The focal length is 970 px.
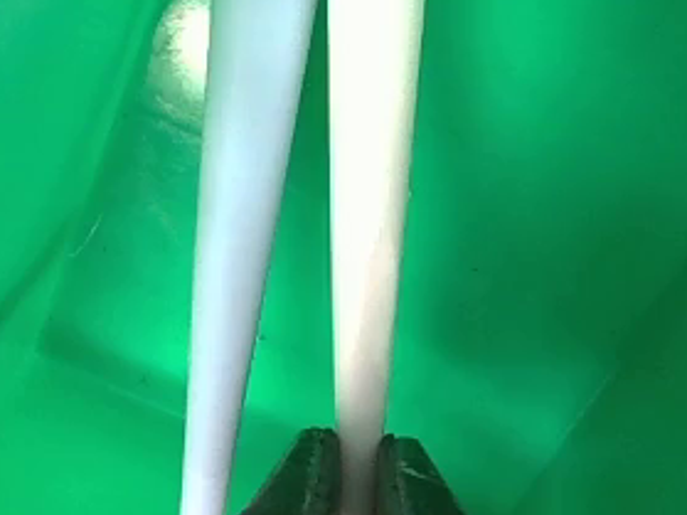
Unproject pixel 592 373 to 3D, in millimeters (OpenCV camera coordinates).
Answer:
(45, 21, 173)

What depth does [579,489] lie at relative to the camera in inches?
6.54

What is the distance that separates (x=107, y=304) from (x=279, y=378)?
3.4cm

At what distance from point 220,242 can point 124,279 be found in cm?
4.8

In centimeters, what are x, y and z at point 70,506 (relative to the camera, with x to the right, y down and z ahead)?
(-4.6, 4.2, 16.0)

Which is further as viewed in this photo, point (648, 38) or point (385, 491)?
point (648, 38)

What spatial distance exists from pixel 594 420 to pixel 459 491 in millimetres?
33

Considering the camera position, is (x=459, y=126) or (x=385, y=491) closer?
(x=385, y=491)

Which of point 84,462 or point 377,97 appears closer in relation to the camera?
point 377,97

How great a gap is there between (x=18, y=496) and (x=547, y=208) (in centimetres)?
9.9

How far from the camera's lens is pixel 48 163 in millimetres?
130

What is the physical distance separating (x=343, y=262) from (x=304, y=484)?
0.03 m

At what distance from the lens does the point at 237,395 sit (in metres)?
0.14

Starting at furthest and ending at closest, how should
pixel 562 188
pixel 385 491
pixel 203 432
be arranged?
pixel 562 188
pixel 203 432
pixel 385 491

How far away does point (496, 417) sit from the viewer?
0.18 metres

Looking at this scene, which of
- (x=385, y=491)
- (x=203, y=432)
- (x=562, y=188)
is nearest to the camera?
(x=385, y=491)

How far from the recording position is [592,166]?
0.511 feet

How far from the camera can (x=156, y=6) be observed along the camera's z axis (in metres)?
0.15

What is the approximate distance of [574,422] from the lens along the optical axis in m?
0.18

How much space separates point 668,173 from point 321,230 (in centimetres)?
5.8

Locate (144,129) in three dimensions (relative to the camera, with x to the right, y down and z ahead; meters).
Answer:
(-0.032, -0.020, 0.160)

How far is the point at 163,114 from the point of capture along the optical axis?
0.16 m

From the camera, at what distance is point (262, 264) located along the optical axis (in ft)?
0.44
